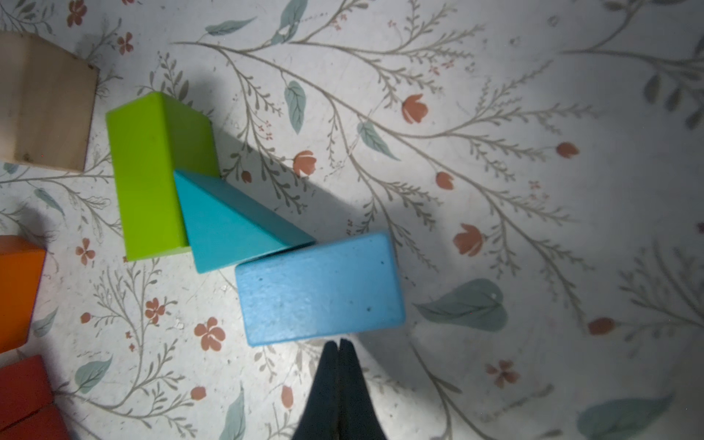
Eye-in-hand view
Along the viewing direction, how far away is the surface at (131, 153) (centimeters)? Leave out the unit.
10.1
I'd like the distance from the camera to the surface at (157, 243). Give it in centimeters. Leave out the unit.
9.7
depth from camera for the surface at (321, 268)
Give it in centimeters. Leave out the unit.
8.3
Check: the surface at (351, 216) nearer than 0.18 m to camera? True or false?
True
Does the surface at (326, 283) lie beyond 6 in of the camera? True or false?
False
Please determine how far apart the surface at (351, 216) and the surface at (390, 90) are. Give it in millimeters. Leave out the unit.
55
